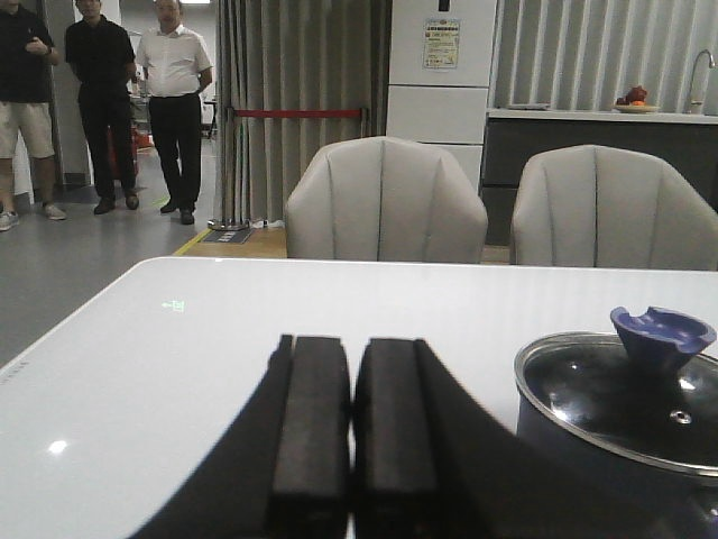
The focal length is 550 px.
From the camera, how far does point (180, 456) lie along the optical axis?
0.425 m

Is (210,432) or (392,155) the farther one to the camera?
(392,155)

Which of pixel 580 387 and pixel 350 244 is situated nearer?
pixel 580 387

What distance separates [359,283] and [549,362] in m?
0.428

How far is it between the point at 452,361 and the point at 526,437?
219 mm

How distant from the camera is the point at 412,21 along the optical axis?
9.455ft

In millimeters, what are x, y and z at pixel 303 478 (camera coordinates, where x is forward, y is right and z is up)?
(76, -8, -32)

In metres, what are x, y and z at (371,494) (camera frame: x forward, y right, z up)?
(0.077, 0.002, -0.035)

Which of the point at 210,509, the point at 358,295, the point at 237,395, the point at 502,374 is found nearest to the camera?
the point at 210,509

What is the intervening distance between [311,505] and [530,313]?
689 mm

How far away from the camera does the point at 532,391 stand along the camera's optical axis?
368 millimetres

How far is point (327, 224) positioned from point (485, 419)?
1230 millimetres

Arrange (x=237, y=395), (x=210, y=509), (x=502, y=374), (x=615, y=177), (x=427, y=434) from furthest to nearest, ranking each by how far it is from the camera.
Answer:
(x=615, y=177), (x=502, y=374), (x=237, y=395), (x=427, y=434), (x=210, y=509)

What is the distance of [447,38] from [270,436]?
3.046 m

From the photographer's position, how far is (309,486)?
7.5 centimetres

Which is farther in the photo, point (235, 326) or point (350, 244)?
point (350, 244)

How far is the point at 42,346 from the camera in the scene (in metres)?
0.593

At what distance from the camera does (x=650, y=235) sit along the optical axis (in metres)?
1.297

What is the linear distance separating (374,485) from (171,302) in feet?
2.265

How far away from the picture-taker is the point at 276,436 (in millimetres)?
79

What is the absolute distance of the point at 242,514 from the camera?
62mm

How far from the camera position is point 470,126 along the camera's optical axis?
9.770 feet

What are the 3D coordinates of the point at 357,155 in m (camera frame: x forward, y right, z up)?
(1.348, -0.007, 0.218)
